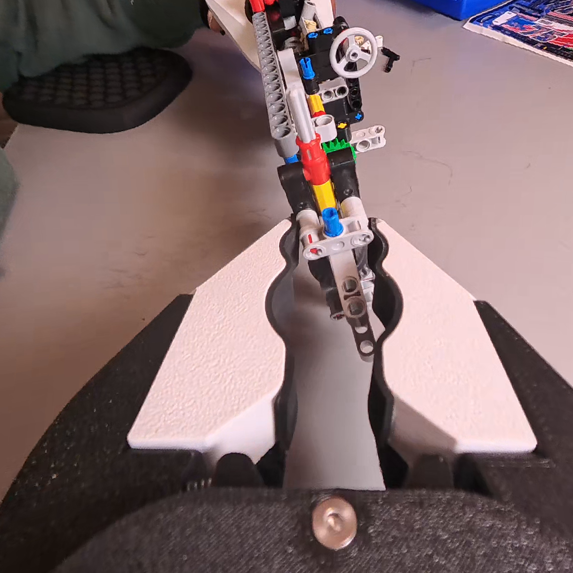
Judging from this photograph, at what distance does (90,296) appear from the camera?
10.17 inches

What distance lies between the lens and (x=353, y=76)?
0.550 feet

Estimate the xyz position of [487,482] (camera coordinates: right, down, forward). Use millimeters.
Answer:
(32, 30, 57)

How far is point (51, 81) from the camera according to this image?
0.404 metres

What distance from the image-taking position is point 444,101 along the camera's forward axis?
28.8 centimetres

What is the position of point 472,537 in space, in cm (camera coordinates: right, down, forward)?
(2.4, 3.1, 4.8)

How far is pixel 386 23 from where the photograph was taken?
1.240ft

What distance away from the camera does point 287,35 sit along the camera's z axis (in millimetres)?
190

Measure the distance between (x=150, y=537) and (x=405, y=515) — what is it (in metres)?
0.033

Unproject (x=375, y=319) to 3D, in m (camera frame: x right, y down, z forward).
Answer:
(0.051, 0.016, 0.200)

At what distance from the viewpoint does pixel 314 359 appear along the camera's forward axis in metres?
0.199

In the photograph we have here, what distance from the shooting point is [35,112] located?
383 mm

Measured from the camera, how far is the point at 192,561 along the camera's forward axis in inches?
2.01
